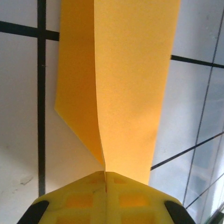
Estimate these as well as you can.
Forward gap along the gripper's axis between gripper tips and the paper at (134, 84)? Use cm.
5.4 cm
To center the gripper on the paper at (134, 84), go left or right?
right
